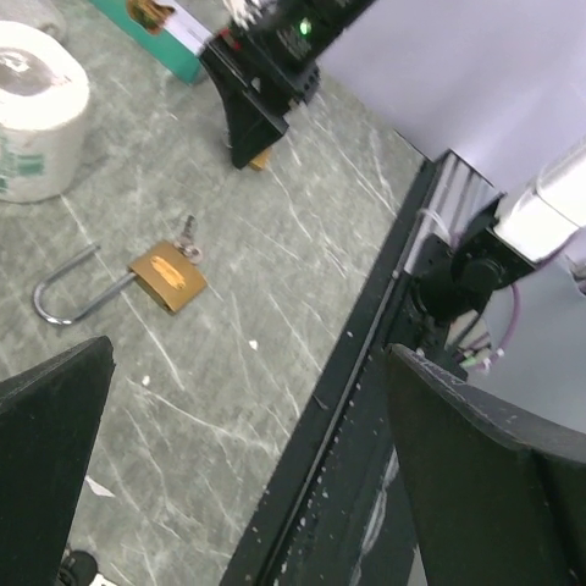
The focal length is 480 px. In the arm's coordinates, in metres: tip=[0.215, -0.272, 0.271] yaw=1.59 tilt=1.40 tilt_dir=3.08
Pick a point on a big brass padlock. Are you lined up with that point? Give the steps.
Big brass padlock: at (165, 274)
Where the gripper would land, going straight down: (112, 468)
Offset right in the picture ≈ 0.016 m
Offset up in the picture ≈ 0.161 m
Picture right, in the arm's axes = (cos(yaw), sin(yaw)) = (cos(1.59), sin(1.59)) = (-0.019, 1.000)
Picture up, in the arm's axes = (-sin(yaw), cos(yaw)) = (-1.000, -0.019)
Move = offset right * picture right + offset up * picture up = 0.016 * (-0.019, 1.000) + 0.161 * (-1.000, -0.019) = (-0.161, 0.013) m
Goal = tip + move = (0.215, -0.272) + (-0.161, 0.013) = (0.054, -0.259) m
Distance to move = sqrt((-0.161)^2 + 0.013^2) = 0.162 m
Lined up (within 0.02 m)? 0.162 >= 0.02, so no
